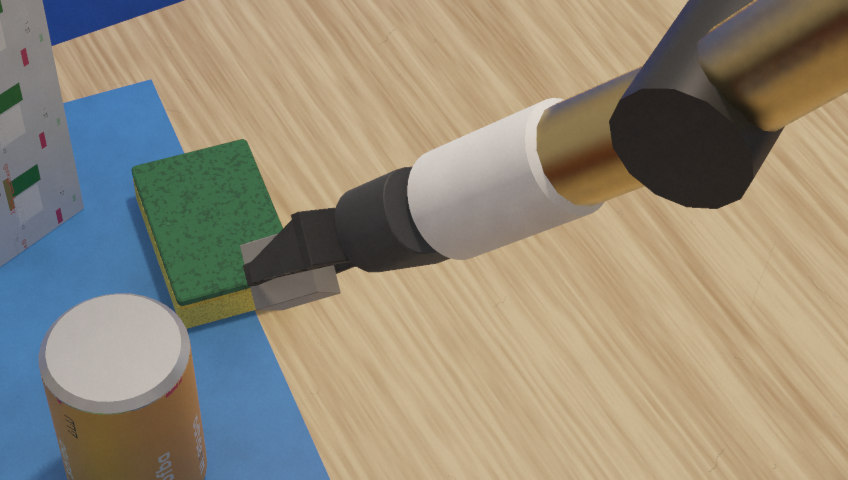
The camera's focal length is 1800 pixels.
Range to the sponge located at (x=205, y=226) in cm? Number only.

104.2

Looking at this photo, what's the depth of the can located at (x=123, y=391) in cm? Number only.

86.4

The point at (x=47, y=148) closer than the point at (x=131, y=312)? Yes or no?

no

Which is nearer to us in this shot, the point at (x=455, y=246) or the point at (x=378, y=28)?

point at (x=455, y=246)

